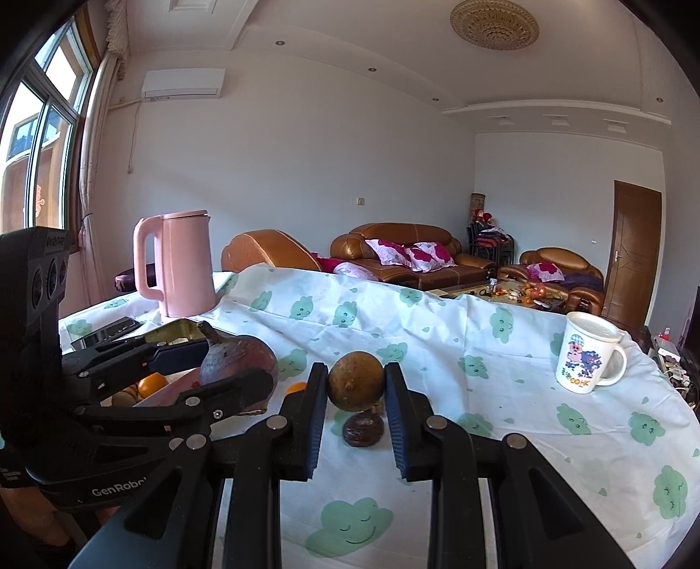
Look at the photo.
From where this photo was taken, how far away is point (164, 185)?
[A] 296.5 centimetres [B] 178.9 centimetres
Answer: [B]
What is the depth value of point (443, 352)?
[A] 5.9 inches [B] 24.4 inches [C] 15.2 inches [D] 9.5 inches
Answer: [C]
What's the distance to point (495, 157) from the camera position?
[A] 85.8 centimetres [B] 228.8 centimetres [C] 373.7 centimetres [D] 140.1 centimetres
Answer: [C]
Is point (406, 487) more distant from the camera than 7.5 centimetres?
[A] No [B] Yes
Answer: [B]
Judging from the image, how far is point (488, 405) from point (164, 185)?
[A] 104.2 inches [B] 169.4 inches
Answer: [A]
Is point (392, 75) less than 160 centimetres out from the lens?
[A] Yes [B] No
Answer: [B]
